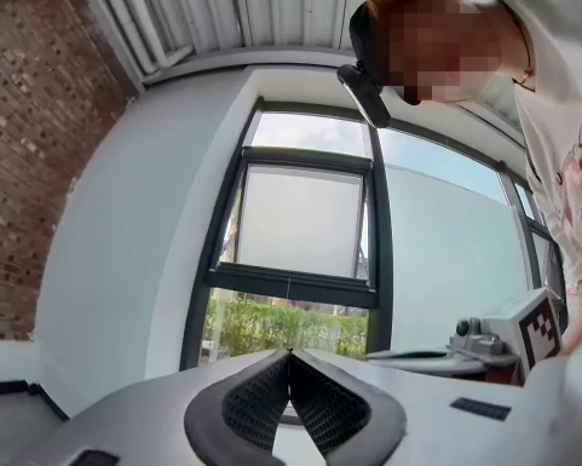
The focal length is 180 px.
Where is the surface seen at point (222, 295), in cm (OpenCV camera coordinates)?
(-38.2, 34.1, 92.5)

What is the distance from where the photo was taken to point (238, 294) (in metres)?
0.929

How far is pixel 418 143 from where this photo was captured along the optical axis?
137.7cm

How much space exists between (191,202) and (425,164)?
1660 millimetres

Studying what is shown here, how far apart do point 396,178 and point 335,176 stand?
443 millimetres

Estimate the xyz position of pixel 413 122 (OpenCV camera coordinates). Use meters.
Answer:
(1.103, -1.041, 1.402)

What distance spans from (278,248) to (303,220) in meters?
0.229

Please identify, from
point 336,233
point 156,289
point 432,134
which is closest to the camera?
point 156,289

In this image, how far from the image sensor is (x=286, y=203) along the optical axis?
45.94 inches

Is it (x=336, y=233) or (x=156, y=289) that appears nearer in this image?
(x=156, y=289)

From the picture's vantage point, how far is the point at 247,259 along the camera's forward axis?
1.030 m

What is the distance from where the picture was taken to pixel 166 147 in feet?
2.830

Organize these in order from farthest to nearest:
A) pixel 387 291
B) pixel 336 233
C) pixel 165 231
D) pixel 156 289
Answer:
1. pixel 336 233
2. pixel 387 291
3. pixel 165 231
4. pixel 156 289

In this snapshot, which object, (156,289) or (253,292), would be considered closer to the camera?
(156,289)

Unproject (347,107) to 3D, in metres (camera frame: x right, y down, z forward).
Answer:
(0.492, -1.119, 1.446)

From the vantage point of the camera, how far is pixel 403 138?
1.390 meters

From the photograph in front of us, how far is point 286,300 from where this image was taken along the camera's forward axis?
903 millimetres

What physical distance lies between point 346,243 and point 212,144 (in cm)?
90.5

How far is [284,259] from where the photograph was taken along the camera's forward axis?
3.354 ft

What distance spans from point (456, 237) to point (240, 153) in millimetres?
1571

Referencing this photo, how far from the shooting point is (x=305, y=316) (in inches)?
34.17

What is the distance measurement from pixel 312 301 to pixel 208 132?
3.360 feet

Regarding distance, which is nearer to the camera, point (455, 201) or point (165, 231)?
point (165, 231)
